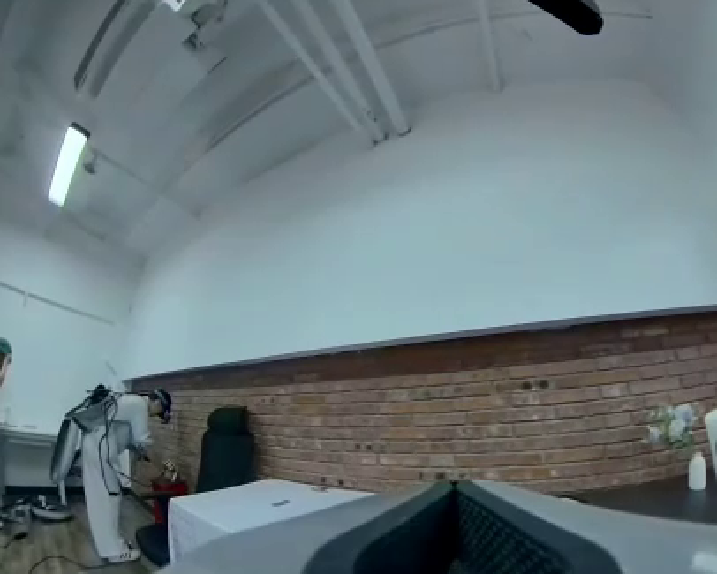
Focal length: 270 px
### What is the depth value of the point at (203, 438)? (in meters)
1.502

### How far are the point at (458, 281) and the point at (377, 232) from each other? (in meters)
0.512

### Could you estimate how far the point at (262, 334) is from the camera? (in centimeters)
151.9

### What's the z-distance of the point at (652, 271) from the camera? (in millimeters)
598

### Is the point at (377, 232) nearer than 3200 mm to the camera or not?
yes

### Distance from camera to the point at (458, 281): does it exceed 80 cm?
yes

